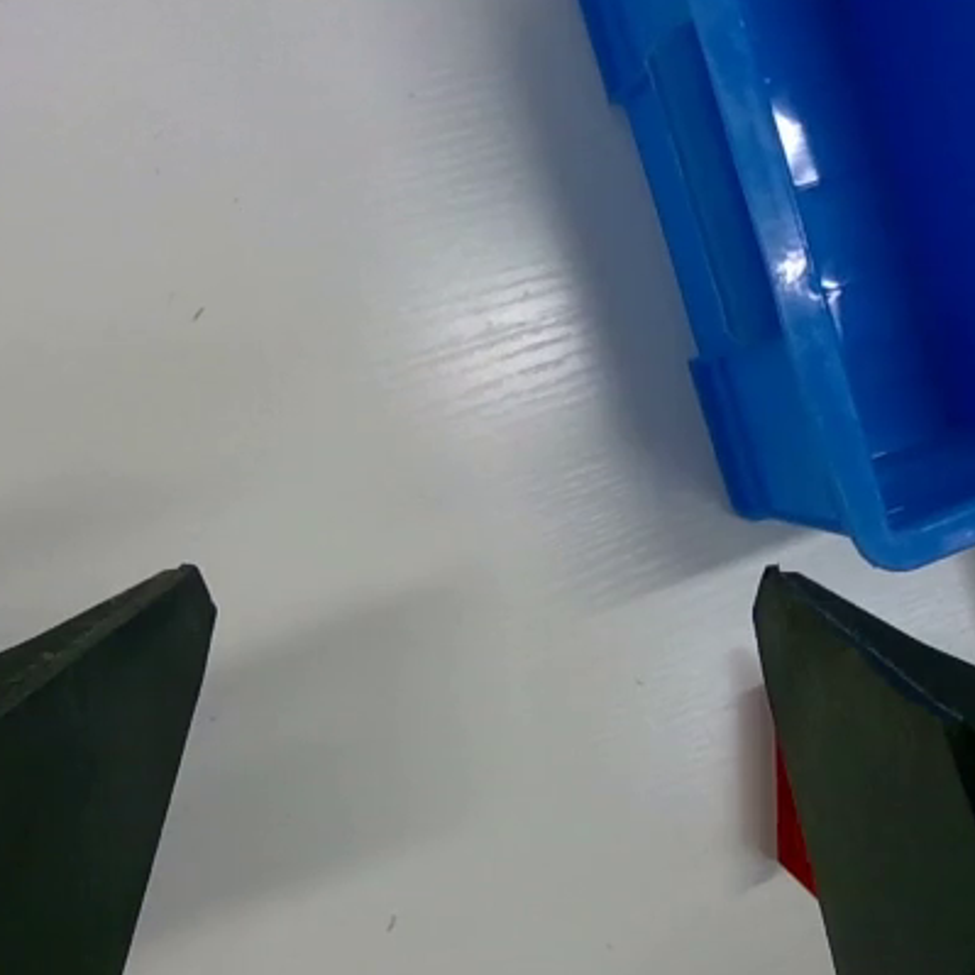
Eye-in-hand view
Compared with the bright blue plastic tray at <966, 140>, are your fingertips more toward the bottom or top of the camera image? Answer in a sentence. The fingertips are nearer the bottom of the camera image than the bright blue plastic tray at <966, 140>.
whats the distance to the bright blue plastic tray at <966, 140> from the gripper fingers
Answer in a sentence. Measured from the fingertips, the bright blue plastic tray at <966, 140> is 8.4 inches away.
